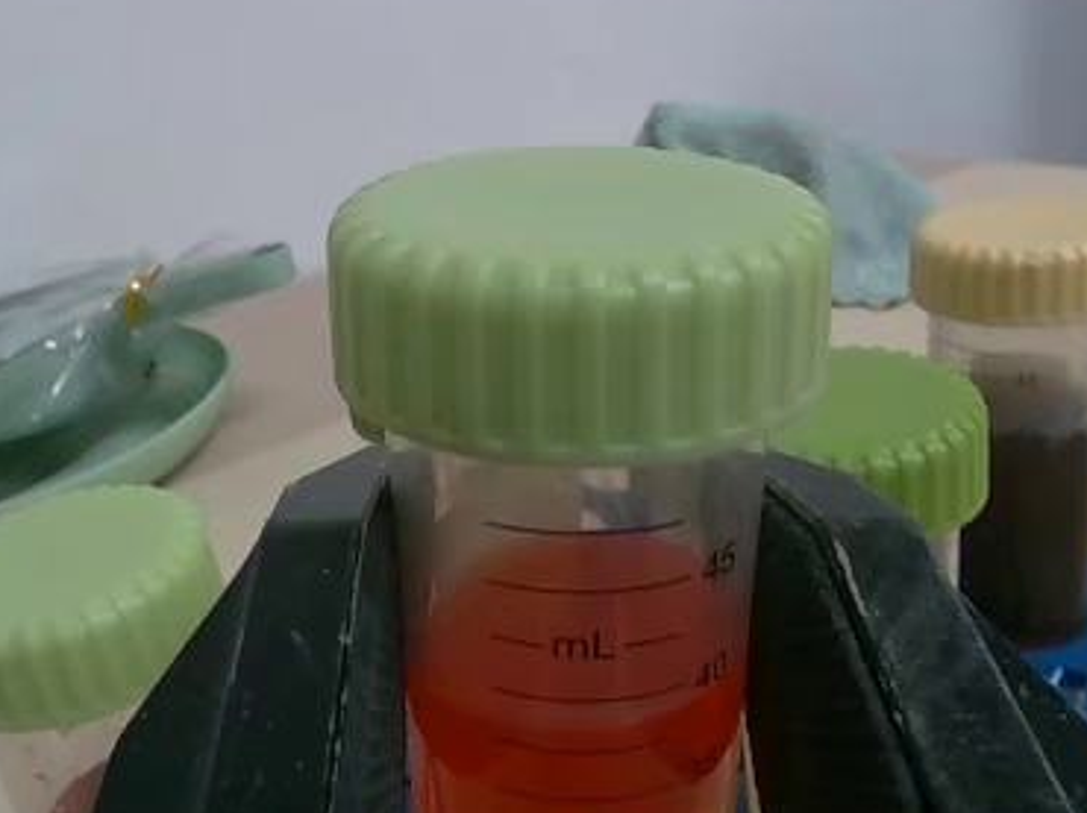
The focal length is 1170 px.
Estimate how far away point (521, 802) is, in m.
0.085
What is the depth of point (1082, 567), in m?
0.199
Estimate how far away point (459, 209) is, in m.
0.076
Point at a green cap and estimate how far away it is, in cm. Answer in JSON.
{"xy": [544, 306], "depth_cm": 6.5}
